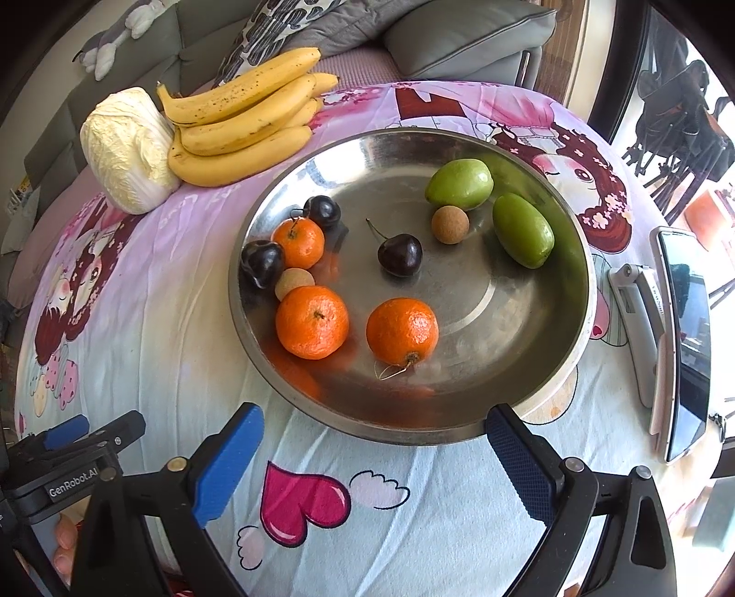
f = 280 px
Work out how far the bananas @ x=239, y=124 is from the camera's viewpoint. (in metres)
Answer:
0.206 m, roughly.
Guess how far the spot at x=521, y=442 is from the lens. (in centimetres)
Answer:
Approximately 7.7 cm.
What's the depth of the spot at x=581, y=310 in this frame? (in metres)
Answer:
Estimated at 0.128 m.
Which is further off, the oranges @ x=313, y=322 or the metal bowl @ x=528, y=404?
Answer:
It would be the oranges.
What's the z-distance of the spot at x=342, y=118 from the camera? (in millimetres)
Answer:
The depth is 272 mm.
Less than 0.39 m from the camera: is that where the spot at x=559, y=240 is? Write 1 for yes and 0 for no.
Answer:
1
